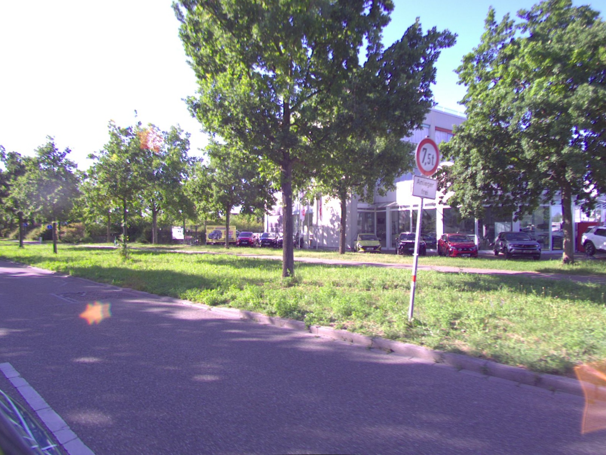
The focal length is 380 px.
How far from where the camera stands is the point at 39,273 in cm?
1659

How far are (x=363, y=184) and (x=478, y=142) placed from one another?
869cm

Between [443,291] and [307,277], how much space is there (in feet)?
14.0

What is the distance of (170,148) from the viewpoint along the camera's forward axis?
127ft

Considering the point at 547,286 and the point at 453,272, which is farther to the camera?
the point at 453,272

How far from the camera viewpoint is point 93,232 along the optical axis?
63.8 m

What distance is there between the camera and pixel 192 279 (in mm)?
11736

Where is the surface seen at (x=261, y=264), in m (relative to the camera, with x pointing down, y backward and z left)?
(1.66, -17.42, 1.90)

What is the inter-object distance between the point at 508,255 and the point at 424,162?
18339 millimetres

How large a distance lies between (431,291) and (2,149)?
41.2 m

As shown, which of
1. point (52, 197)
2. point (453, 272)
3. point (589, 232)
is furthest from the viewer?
point (52, 197)

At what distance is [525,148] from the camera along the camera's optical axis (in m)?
12.7

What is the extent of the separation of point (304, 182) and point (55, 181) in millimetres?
21035

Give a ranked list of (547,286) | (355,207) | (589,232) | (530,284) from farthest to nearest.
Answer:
(355,207)
(589,232)
(530,284)
(547,286)

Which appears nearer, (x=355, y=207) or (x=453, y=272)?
(x=453, y=272)

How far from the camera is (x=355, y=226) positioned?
30.9 meters

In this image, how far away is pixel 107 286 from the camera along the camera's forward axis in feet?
39.5

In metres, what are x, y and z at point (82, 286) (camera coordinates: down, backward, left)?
(1.80, -12.31, 6.99)

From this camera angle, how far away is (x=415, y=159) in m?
5.55

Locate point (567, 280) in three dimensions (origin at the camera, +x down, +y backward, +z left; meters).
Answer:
(1.52, -10.78, -7.76)

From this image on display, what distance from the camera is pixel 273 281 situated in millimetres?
11103

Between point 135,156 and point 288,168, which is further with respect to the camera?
point 135,156

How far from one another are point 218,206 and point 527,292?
2331cm
